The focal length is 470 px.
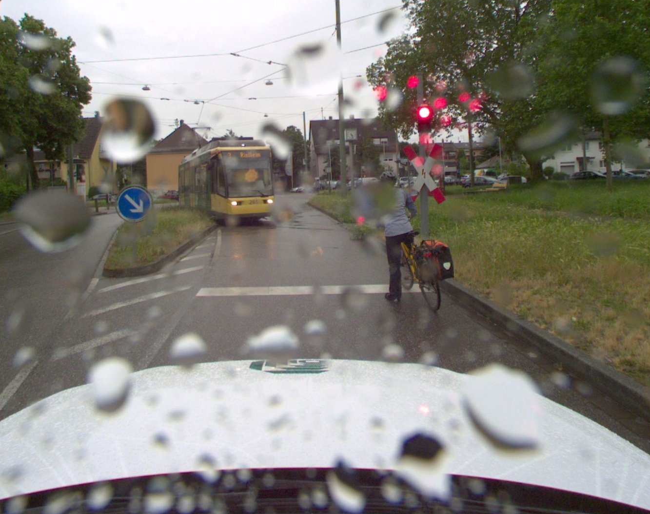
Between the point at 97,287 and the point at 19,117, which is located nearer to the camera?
the point at 97,287

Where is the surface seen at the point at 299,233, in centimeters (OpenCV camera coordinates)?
(-81, -72, 1388)

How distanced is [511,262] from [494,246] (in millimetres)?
333

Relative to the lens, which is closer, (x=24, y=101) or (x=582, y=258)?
(x=582, y=258)

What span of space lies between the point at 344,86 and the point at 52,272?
20737mm

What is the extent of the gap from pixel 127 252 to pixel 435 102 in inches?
1188

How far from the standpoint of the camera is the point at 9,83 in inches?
780

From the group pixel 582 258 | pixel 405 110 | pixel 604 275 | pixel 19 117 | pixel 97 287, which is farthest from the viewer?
pixel 405 110

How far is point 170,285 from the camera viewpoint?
8710mm

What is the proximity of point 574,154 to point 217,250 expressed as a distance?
77.6 metres

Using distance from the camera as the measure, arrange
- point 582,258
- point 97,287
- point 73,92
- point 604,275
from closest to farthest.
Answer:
point 604,275 → point 582,258 → point 97,287 → point 73,92

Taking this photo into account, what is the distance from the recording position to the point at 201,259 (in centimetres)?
897

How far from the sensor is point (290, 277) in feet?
24.9

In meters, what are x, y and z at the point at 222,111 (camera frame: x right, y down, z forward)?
(-2.00, -2.76, 8.70)

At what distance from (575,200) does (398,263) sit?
14477mm

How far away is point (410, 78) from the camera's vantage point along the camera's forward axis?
98.7ft

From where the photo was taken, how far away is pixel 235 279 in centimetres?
895

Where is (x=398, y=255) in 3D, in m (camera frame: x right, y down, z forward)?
(0.98, -0.06, 6.78)

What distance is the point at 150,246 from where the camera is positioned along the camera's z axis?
34.3 ft

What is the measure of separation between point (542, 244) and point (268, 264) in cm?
454

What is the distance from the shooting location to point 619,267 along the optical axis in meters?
6.60

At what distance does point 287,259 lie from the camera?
929 cm

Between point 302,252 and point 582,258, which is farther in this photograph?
point 302,252
